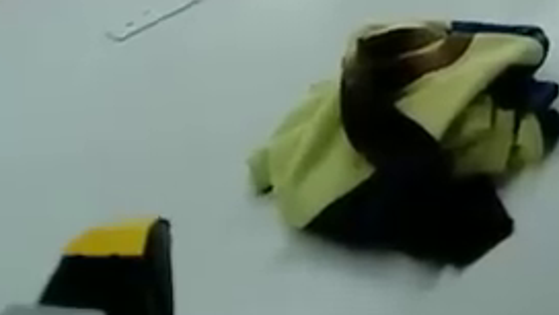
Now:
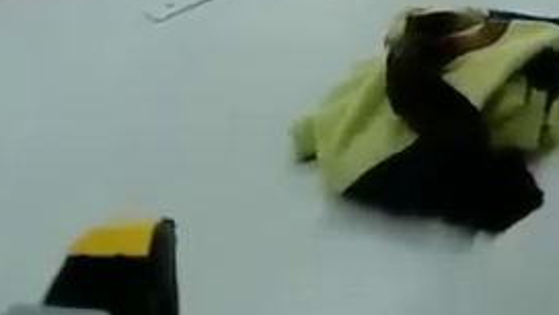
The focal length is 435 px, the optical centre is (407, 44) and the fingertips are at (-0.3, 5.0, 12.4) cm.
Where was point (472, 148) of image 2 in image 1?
[435, 178]
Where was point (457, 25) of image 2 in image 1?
[415, 43]
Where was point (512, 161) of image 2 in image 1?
[480, 187]
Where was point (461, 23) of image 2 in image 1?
[420, 40]
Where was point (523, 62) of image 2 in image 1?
[487, 82]
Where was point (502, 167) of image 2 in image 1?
[469, 194]
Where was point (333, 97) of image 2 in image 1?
[288, 125]
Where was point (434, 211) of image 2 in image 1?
[397, 246]
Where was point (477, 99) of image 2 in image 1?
[437, 128]
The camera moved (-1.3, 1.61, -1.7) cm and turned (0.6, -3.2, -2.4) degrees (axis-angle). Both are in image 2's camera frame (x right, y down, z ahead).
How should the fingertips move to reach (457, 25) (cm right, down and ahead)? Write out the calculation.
In image 1: (415, 43)
Lens distortion: small
With the camera's turn undone = (415, 43) rotated by (-0.6, 3.2, 2.4) degrees = (439, 48)
Disparity in y = 48 − 25 = 23 px
Pixels from centre = 48 − 44 = 4 px
Depth = (focal length × move down − pixels from centre × move ahead) ÷ disparity = (435 × 1.61 − 4 × (-1.7)) ÷ 23 = (700.35 − (-6.8)) ÷ 23 = 707.15 ÷ 23 = 30.7 cm
Right of the camera = (x − centre x) × depth ÷ focal length = (457 − 407) × 30.7 ÷ 435 = 3.5 cm
Down from the camera = (y − centre y) × depth ÷ focal length = (25 − 44) × 30.7 ÷ 435 = -1.3 cm
From the fingertips = (right, down, depth) − fingertips = (3.5, -1.3, 30.7) − (-0.3, 5.0, 12.4) = (3.8, -6.3, 18.3) cm
If I closed now, would that point be between the fingertips? no
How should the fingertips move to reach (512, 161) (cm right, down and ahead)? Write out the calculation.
In image 1: (480, 187)
Lens distortion: small
With the camera's turn undone = (480, 187) rotated by (-0.6, 3.2, 2.4) degrees = (499, 197)
Disparity in y = 197 − 161 = 36 px
Pixels from centre = 197 − 44 = 153 px
Depth = (focal length × move down − pixels from centre × move ahead) ÷ disparity = (435 × 1.61 − 153 × (-1.7)) ÷ 36 = (700.35 − (-260.1)) ÷ 36 = 960.45 ÷ 36 = 26.7 cm
Right of the camera ≈ 6.8 cm
Down from the camera ≈ 7.5 cm
From the fingertips = (right, down, depth) − fingertips = (6.8, 7.5, 26.7) − (-0.3, 5.0, 12.4) = (7.1, 2.5, 14.3) cm
If I closed now, would that point be between the fingertips? no
